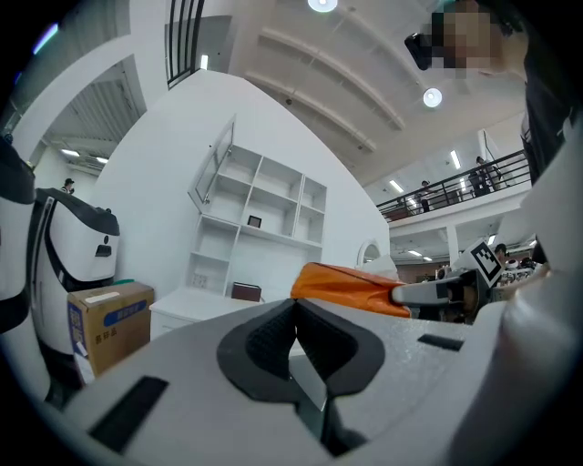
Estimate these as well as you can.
measured depth of point (x=281, y=230) (meters) = 1.28
point (x=271, y=133) or point (x=385, y=155) in front = point (x=271, y=133)
further back: point (x=308, y=238) or point (x=300, y=150) = point (x=300, y=150)
point (x=340, y=248) distance from lens (meters) = 1.55
estimated 3D distance, point (x=308, y=238) to point (x=271, y=133) (meters) = 1.30
point (x=244, y=227) depth from viewpoint (meters) = 0.95
range point (x=300, y=150) to point (x=385, y=155) (meters) = 4.94
